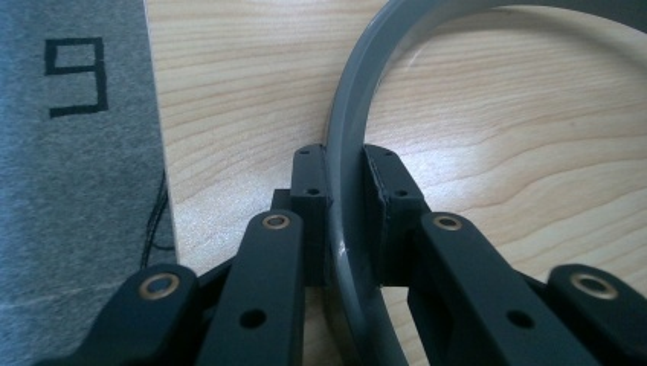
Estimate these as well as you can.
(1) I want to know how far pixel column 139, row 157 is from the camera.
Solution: around 73.8 centimetres
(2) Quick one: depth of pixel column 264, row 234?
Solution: around 7.2 centimetres
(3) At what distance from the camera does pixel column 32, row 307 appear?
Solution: around 60.5 centimetres
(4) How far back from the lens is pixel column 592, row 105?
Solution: around 16.8 centimetres
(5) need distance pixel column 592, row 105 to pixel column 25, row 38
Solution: around 108.4 centimetres
